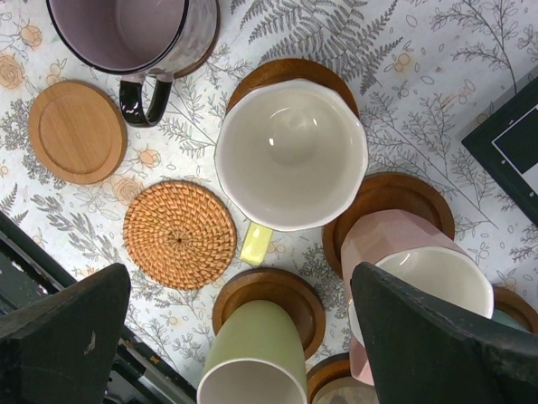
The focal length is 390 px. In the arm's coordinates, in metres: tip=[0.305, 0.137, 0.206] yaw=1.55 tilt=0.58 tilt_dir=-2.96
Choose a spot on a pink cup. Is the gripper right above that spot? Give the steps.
Pink cup: pixel (394, 240)
Spot straight below the gripper: (260, 209)
Offset right in the picture ≈ 0.080 m
Offset up in the picture ≈ -0.021 m
Picture right, in the arm's axes = (cos(yaw), sin(yaw)) = (cos(1.55), sin(1.55)) = (0.021, 1.000)
Picture up, in the arm's axes = (-sin(yaw), cos(yaw)) = (-1.000, 0.021)
Move = offset right × picture right + offset up × picture up = 0.080 × (0.021, 1.000) + (-0.021) × (-1.000, 0.021) = (0.023, 0.080) m
New position = tip + move = (0.305, 0.137) + (0.023, 0.080) = (0.328, 0.217) m
Length of the move = √(0.023² + 0.080²) = 0.083 m
Lined up (within 0.02 m)? 0.083 ≥ 0.02, so no
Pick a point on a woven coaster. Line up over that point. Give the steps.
Woven coaster: pixel (178, 224)
Spot straight below the gripper: (260, 209)
Offset right in the picture ≈ -0.087 m
Offset up in the picture ≈ -0.049 m
Picture right, in the arm's axes = (cos(yaw), sin(yaw)) = (cos(1.55), sin(1.55)) = (0.021, 1.000)
Picture up, in the arm's axes = (-sin(yaw), cos(yaw)) = (-1.000, 0.021)
Move = offset right × picture right + offset up × picture up = -0.087 × (0.021, 1.000) + (-0.049) × (-1.000, 0.021) = (0.047, -0.088) m
New position = tip + move = (0.305, 0.137) + (0.047, -0.088) = (0.352, 0.049) m
Length of the move = √(0.047² + (-0.088)²) = 0.100 m
Lined up already (within 0.02 m)? 0.100 ≥ 0.02, so no
